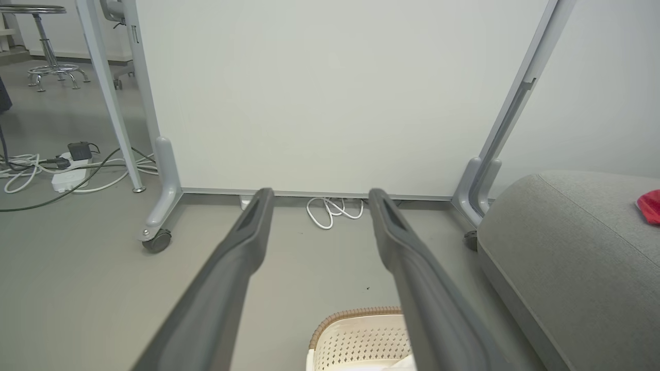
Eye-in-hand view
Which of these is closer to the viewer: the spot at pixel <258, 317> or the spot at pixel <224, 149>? The spot at pixel <258, 317>.
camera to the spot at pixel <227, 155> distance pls Approx. 72.4 cm.
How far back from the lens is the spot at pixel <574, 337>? Approx. 40.0 cm.
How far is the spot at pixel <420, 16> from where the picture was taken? Approx. 58.6 cm.
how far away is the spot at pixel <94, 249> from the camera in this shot Approx. 62.8 cm.
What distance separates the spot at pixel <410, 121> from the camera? Approx. 72.7 cm.
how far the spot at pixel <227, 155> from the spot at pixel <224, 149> Approx. 2.0 cm.
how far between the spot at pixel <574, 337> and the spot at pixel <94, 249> Approx. 105.2 cm.
